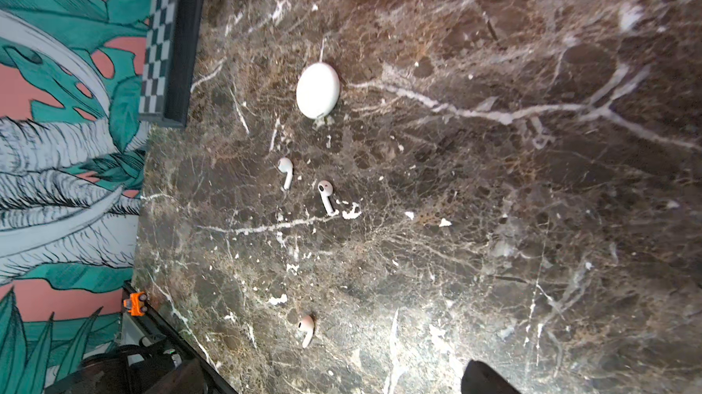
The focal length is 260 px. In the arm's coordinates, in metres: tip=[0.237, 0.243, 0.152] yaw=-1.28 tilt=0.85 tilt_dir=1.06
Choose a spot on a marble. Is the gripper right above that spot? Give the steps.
Marble: pixel (509, 145)
Going straight down, the gripper lands at: (439, 310)
Error right in the picture ≈ 0.053 m
Error up in the picture ≈ 0.110 m
Picture right, in the arm's axes = (cos(yaw), sin(yaw)) = (cos(-1.28), sin(-1.28)) = (0.287, -0.958)
Picture up, in the arm's axes = (-sin(yaw), cos(yaw)) = (0.958, 0.287)
Move = error right × picture right + error up × picture up = 0.053 × (0.287, -0.958) + 0.110 × (0.958, 0.287) = (0.121, -0.019) m
Goal = tip + move = (0.237, 0.243) + (0.121, -0.019) = (0.358, 0.224) m
Length of the move = √(0.121² + (-0.019)²) = 0.122 m
Lined up (within 0.02 m)? 0.122 ≥ 0.02, so no
